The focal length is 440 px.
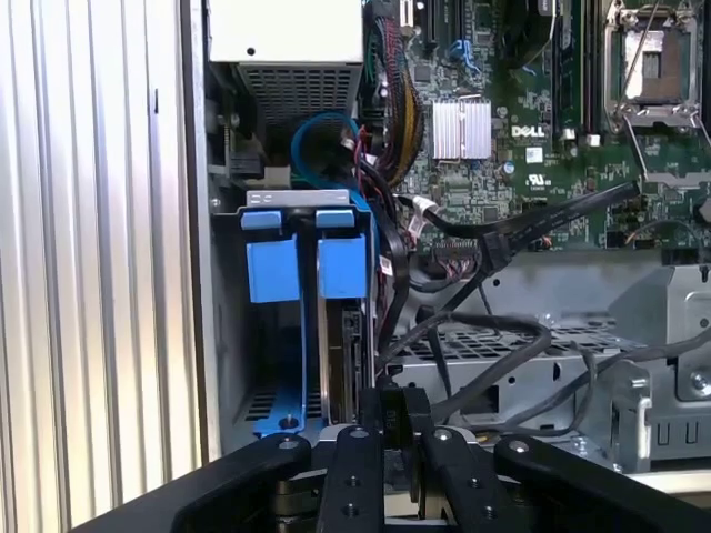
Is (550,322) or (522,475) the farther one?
(550,322)

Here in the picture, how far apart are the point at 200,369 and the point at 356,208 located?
9.4cm

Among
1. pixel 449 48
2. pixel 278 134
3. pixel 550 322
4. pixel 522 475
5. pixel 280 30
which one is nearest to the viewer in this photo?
pixel 522 475

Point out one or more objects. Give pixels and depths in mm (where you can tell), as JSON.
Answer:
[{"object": "black disk wire", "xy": [381, 340]}, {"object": "perforated metal cage", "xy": [499, 347], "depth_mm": 289}]

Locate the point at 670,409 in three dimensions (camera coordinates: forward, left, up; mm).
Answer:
(269, -195, -86)

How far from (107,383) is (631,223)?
429mm

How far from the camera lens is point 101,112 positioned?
1.073 feet

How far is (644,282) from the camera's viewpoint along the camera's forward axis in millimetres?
285

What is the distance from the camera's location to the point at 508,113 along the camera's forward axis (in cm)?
33.0

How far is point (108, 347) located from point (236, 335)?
0.529 ft

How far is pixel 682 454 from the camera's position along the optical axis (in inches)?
10.66

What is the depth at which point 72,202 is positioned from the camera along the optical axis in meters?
0.327

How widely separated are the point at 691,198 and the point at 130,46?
1.489ft

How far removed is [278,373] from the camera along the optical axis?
0.320 m

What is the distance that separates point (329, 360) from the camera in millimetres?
201

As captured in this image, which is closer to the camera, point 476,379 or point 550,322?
point 476,379

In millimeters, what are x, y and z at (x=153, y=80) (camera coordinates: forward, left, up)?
(331, 154, 145)

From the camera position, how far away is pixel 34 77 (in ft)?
1.049
